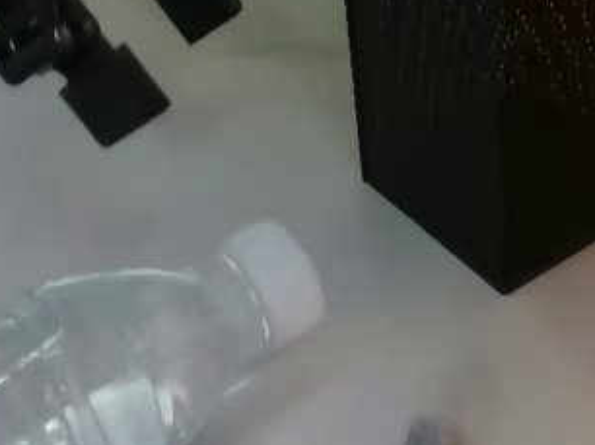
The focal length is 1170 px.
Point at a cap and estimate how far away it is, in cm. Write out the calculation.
Location: (279, 269)
Edges: (249, 226), (308, 331)
Apparent size = √((308 − 249)² + (331 − 226)²) = 120 px
Actual size ≈ 3.1 cm
Distance = focal length × actual size ÷ apparent size = 1170 × 3.1 ÷ 120 = 30.2 cm
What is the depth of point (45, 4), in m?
0.289
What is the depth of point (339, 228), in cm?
37.6
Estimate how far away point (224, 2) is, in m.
0.348
